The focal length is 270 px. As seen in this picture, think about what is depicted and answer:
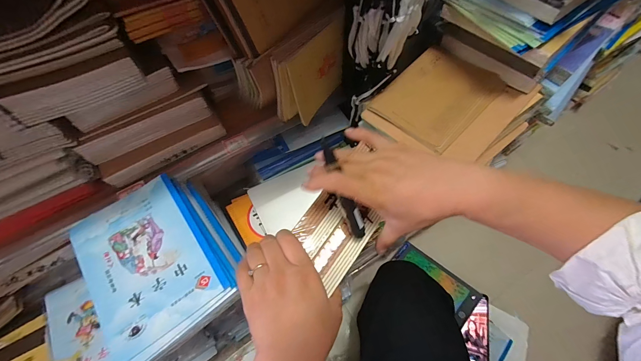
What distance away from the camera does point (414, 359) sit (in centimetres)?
48.1

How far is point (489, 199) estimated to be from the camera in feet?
0.798

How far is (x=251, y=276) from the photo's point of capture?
28.2cm

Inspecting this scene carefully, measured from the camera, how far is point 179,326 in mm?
317

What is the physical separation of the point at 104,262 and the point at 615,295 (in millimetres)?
527

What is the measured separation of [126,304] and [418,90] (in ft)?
1.672

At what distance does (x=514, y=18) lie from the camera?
37.2 cm

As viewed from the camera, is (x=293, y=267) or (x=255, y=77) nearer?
(x=293, y=267)

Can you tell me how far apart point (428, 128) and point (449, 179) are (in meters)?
0.190

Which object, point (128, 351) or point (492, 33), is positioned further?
point (492, 33)

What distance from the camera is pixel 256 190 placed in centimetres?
53.0

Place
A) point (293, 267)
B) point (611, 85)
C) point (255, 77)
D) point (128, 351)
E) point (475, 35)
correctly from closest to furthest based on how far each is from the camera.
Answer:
point (293, 267)
point (128, 351)
point (255, 77)
point (475, 35)
point (611, 85)

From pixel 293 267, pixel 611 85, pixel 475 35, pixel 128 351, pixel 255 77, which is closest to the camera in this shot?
pixel 293 267

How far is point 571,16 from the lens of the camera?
0.357 meters

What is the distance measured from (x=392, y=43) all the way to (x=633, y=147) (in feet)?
3.556

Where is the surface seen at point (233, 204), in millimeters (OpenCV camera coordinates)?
(-174, 47, 546)

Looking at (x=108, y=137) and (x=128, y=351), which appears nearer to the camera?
(x=128, y=351)

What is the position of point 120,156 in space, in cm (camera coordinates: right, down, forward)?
(-29.4, -3.5, 40.1)

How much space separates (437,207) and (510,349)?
612 millimetres

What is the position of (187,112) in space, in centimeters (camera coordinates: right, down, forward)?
(-20.6, -10.5, 42.3)

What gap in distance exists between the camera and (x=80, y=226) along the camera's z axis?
0.376 meters

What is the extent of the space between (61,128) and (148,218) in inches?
6.04

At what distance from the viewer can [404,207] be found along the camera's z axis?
27.2 centimetres
